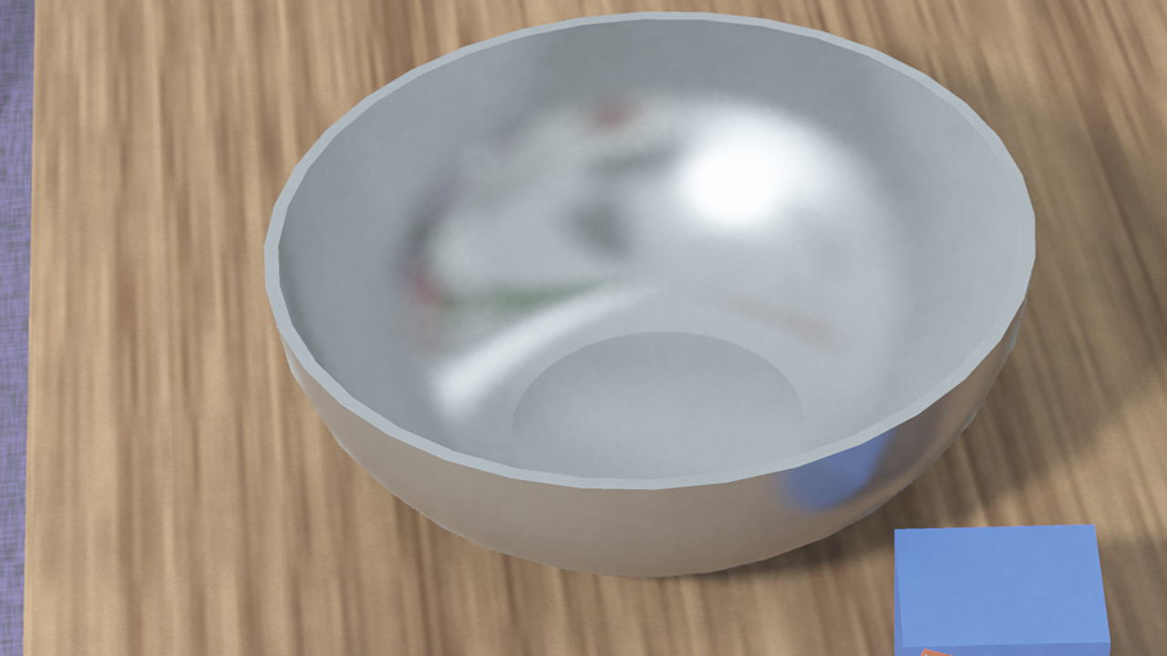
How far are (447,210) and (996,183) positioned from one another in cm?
12.9

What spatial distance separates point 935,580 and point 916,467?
0.091 ft

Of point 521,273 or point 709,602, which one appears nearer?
point 709,602

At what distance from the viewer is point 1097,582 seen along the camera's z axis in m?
0.695

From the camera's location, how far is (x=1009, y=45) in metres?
0.894

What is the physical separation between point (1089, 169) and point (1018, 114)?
0.028 meters

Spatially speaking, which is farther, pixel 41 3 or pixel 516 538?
pixel 41 3

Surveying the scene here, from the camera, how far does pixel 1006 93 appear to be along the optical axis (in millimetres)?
878

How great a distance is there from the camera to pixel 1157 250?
82.7 centimetres

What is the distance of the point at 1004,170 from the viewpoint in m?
0.757

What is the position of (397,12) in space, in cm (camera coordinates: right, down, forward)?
(-4.8, -8.2, 91.9)

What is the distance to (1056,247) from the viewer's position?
2.722 feet

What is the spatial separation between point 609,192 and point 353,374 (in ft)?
0.281

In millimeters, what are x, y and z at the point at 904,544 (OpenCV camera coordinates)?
(64, 43, 706)

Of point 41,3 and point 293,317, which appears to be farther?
point 41,3

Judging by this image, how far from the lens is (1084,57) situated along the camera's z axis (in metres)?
0.888

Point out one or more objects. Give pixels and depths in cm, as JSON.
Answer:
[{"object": "bowl", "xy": [651, 286], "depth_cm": 81.6}]

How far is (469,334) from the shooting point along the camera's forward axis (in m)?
0.801
